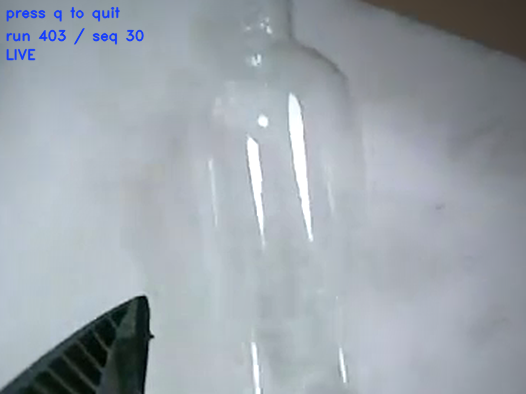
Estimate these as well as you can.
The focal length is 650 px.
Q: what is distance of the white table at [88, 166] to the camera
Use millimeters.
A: 218 mm
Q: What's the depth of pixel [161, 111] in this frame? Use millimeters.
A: 220 mm
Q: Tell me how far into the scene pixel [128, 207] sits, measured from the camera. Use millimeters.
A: 209 mm
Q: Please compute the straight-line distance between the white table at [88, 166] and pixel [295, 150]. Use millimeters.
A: 71 mm
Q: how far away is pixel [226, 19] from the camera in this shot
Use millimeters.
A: 227 mm
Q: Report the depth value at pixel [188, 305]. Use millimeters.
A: 194 mm
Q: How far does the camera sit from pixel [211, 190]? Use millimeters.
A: 206 mm
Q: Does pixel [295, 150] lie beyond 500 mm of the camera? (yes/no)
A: no
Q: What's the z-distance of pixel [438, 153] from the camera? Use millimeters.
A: 195 mm
